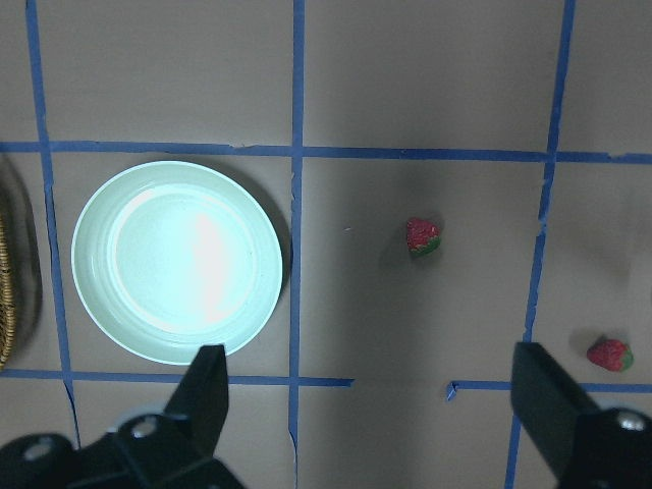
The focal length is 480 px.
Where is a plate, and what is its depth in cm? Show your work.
Location: (177, 262)
Edge pixels: (76, 287), (276, 236)
Size in pixels = √((276 - 76)² + (287 - 236)²) = 206 px
Actual size ≈ 19.9 cm
Depth = focal length · actual size / size in pixels = 480 · 19.9 / 206 = 46.4 cm
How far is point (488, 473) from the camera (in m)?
0.520
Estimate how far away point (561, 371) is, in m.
0.126
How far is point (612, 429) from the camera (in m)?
0.100
